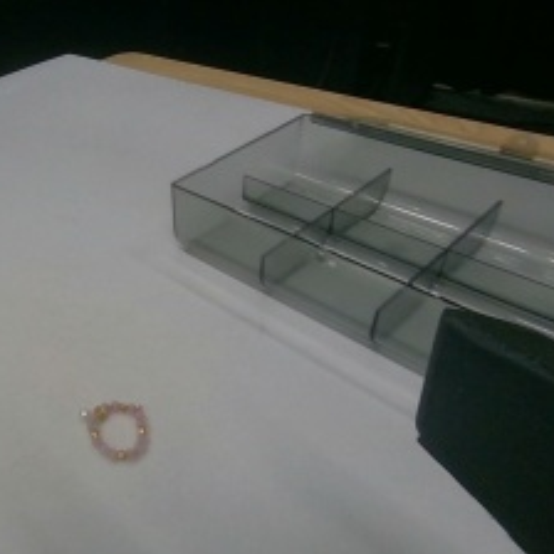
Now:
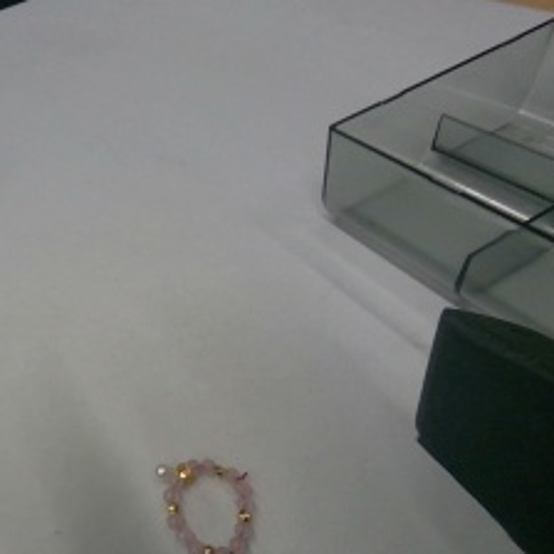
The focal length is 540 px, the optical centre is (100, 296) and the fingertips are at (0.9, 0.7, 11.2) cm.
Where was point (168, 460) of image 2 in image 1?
[88, 406]
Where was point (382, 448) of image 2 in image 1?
[226, 380]
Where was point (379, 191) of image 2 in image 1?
[214, 228]
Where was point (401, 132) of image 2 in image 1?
[221, 187]
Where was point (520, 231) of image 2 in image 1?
[292, 240]
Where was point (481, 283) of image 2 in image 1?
[276, 277]
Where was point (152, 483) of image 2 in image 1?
[78, 422]
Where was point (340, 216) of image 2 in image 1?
[190, 246]
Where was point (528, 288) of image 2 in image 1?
[307, 278]
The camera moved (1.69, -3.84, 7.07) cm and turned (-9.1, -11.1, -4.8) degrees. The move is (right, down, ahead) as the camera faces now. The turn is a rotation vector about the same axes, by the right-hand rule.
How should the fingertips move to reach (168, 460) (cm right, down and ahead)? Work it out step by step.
Match in image 1: (88, 406)
Lens distortion: small
With the camera's turn undone = (88, 406) rotated by (9.1, 11.1, 4.8) degrees = (187, 322)
Disparity in y = 322 - 460 = -138 px
Pixels from centre = 322 - 296 = 26 px
Depth = (focal length * move down - pixels from centre * move ahead) / disparity = (540 * (-3.84) - 26 * 7.07) / (-138) = (-2073.6 - 183.82) / (-138) = -2257.42 / (-138) = 16.4 cm
Right of the camera = (x - centre x) * depth / focal length = (168 - 100) * 16.4 / 540 = 2.1 cm
Down from the camera = (y - centre y) * depth / focal length = (460 - 296) * 16.4 / 540 = 5.0 cm
From the fingertips = (right, down, depth) - fingertips = (2.1, 5.0, 16.4) - (0.9, 0.7, 11.2) = (1.2, 4.3, 5.2) cm
Between the fingers? no
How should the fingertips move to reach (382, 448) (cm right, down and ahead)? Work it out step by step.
Match in image 1: (226, 380)
Lens distortion: small
With the camera's turn undone = (226, 380) rotated by (9.1, 11.1, 4.8) degrees = (336, 311)
Disparity in y = 311 - 448 = -137 px
Pixels from centre = 311 - 296 = 15 px
Depth = (focal length * move down - pixels from centre * move ahead) / disparity = (540 * (-3.84) - 15 * 7.07) / (-137) = (-2073.6 - 106.05) / (-137) = -2179.65 / (-137) = 15.9 cm
Right of the camera = (x - centre x) * depth / focal length = (382 - 100) * 15.9 / 540 = 8.3 cm
Down from the camera = (y - centre y) * depth / focal length = (448 - 296) * 15.9 / 540 = 4.5 cm
From the fingertips = (right, down, depth) - fingertips = (8.3, 4.5, 15.9) - (0.9, 0.7, 11.2) = (7.4, 3.8, 4.7) cm
Between the fingers? no
